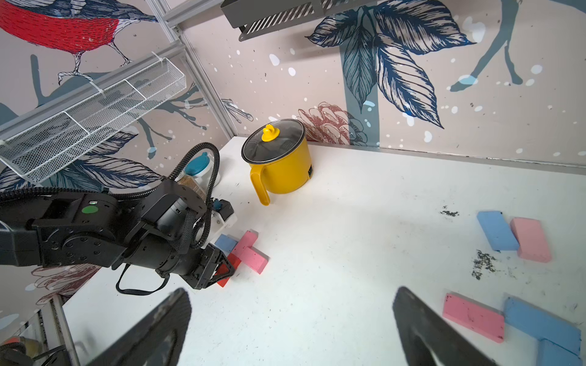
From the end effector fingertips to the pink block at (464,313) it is 32 centimetres.
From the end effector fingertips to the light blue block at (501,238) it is 40 centimetres.
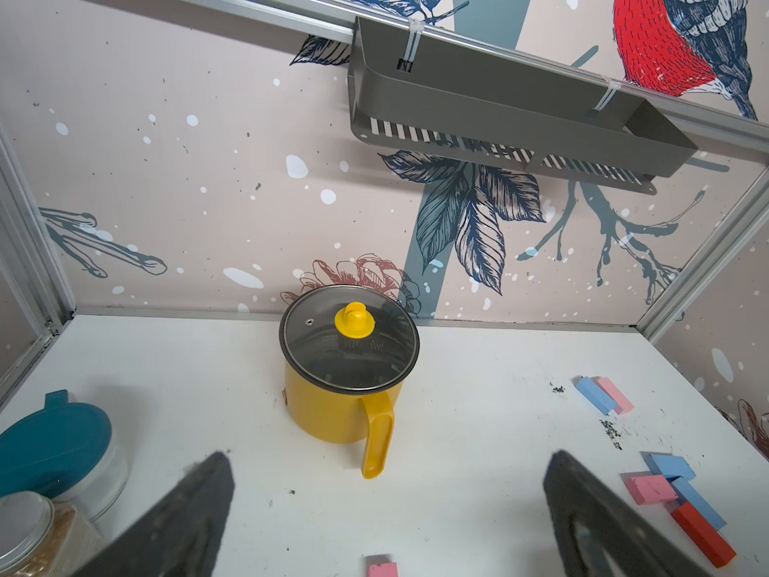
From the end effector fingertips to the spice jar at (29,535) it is 28 centimetres.
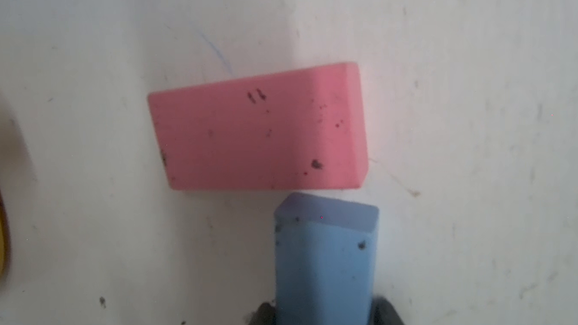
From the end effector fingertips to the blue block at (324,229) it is 4 centimetres.
